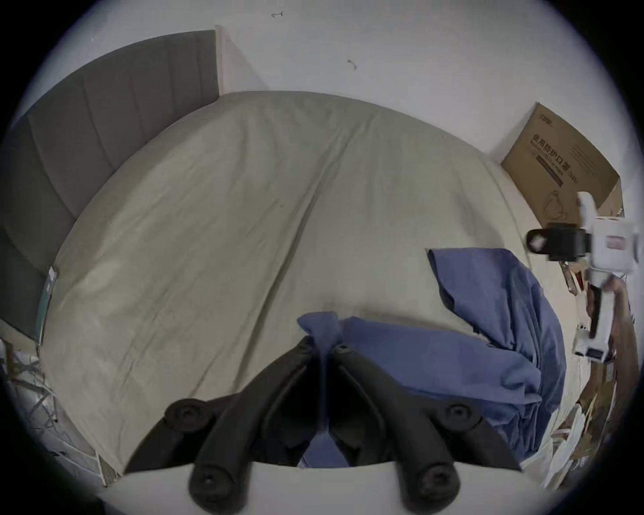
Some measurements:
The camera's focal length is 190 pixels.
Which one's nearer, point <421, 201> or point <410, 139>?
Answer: point <421, 201>
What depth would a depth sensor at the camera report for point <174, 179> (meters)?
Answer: about 0.241 metres
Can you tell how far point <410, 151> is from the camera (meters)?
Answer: about 0.382 metres
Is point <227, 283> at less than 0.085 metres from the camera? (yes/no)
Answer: no
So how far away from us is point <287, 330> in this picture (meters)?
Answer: about 0.159 metres
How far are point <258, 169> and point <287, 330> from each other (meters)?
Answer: about 0.239 metres
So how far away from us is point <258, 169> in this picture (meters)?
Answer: about 0.266 metres
